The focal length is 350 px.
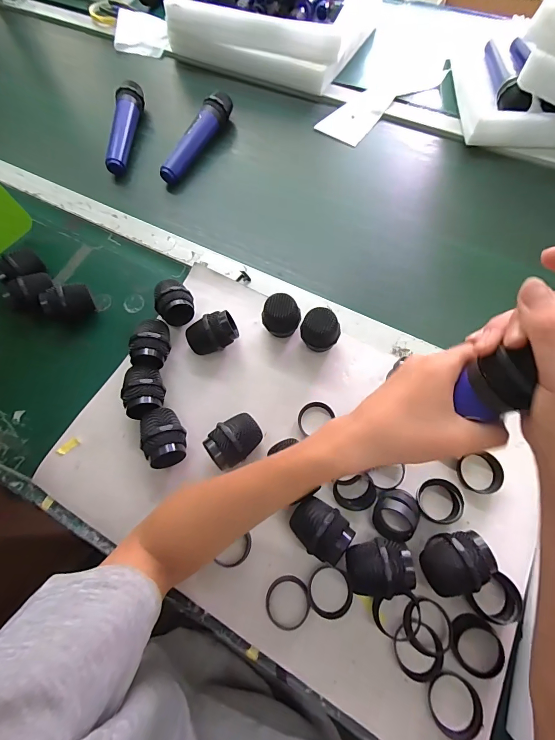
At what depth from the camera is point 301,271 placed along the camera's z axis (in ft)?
1.72

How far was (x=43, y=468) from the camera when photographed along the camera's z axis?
436 millimetres

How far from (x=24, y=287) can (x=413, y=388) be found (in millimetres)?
501

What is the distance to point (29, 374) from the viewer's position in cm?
48.7

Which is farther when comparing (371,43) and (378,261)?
(371,43)

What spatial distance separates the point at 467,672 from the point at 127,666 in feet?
0.99

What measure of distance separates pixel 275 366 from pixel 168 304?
0.512 ft

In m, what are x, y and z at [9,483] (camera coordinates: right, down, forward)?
(-0.321, 0.134, 0.439)

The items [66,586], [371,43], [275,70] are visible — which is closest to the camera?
[66,586]

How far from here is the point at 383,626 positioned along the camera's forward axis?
0.36 meters

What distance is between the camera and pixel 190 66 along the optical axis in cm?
71.4

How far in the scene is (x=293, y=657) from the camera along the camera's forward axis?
1.187 feet

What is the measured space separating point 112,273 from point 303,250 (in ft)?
0.95

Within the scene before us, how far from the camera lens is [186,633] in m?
0.49

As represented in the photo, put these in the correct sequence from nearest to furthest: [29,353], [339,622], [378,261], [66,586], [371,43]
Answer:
1. [66,586]
2. [339,622]
3. [29,353]
4. [378,261]
5. [371,43]

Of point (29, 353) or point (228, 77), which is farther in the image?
point (228, 77)

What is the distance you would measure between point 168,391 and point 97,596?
0.22 metres

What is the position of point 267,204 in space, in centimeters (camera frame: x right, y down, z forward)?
(-1.6, -27.9, 56.9)

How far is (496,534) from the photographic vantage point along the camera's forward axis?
14.92 inches

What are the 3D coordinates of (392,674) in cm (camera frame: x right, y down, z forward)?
(10.7, 28.0, 34.9)

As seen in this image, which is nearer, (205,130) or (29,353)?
(29,353)

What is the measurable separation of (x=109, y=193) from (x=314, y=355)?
461mm

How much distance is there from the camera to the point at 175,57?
71.4 centimetres
